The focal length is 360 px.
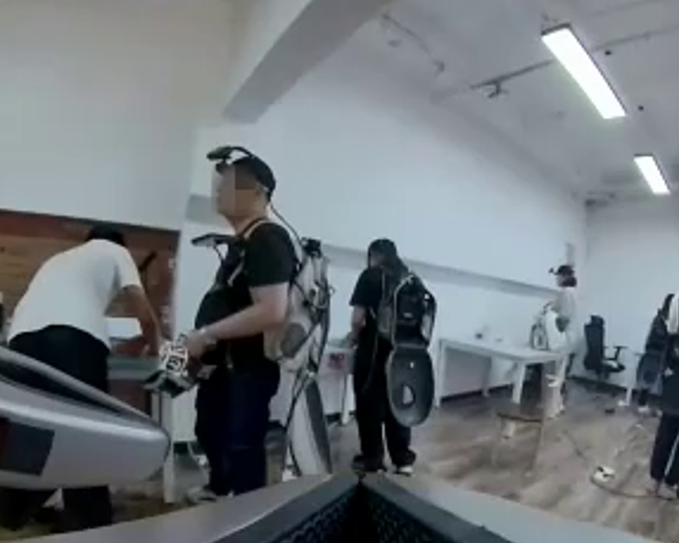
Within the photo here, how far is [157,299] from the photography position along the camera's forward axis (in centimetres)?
210.4

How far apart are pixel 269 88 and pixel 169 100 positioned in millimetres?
747

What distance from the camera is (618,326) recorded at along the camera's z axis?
4.46 metres

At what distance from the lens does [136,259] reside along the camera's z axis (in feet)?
6.63

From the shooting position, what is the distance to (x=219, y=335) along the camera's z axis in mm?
1154

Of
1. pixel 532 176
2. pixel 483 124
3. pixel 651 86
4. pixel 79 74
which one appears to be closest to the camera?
pixel 79 74

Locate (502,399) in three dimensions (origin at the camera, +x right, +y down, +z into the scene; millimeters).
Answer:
(2003, 1576, 3972)

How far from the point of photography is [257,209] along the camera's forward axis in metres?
1.36

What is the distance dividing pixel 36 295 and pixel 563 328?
413.3 centimetres

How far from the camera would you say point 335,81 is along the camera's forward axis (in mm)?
2575

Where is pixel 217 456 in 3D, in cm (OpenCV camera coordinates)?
(-51.9, 76.3, 134.3)

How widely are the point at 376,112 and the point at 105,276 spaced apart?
2.34 m

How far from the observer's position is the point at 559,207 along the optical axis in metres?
4.55

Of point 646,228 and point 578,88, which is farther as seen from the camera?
point 646,228

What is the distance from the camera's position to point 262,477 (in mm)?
1280

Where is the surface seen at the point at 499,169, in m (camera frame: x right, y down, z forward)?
(1.791, -1.175, 3.744)

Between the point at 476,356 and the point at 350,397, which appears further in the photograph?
the point at 476,356

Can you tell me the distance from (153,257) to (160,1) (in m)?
1.65

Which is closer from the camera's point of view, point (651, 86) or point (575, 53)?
point (575, 53)

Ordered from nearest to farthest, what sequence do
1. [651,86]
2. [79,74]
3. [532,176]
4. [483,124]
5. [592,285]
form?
[79,74] < [651,86] < [483,124] < [532,176] < [592,285]

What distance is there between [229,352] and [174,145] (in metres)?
1.47

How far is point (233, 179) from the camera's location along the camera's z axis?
1331 mm

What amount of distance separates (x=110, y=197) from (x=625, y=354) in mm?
6306
